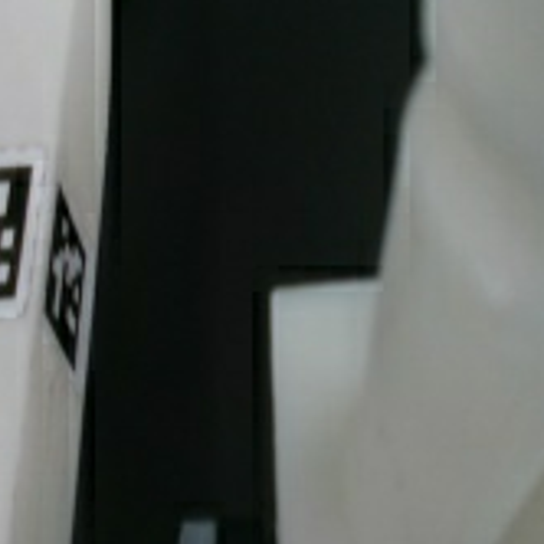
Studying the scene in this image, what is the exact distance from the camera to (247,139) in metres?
0.158

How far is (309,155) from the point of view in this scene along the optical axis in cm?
15.6

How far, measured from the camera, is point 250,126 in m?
0.160

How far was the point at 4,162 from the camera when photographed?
4.75 inches

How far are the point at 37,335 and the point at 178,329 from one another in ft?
0.129

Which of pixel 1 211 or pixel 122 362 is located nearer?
pixel 1 211

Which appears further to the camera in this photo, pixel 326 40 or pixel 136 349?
pixel 326 40

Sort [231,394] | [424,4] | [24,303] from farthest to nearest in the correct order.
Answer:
[424,4] → [231,394] → [24,303]

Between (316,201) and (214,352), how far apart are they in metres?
0.039

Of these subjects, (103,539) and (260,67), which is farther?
(260,67)

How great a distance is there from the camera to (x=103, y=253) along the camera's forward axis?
0.147 metres

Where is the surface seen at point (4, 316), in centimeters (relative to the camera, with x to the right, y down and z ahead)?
(-5.7, 0.5, 10.9)

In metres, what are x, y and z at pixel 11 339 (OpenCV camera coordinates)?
(-0.055, 0.008, 0.107)

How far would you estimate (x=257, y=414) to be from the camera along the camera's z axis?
0.128 m

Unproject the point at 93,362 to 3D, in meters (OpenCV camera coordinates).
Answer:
(-0.048, 0.014, 0.137)

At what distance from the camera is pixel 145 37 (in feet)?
0.559

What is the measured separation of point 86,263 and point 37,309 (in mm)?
31

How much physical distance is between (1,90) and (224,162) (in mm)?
60

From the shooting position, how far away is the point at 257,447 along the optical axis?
121 mm

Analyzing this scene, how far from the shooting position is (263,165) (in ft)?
0.509

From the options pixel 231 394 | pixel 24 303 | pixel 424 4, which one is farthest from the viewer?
pixel 424 4

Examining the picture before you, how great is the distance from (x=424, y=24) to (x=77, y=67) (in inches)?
3.82

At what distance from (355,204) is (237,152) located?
0.119 feet
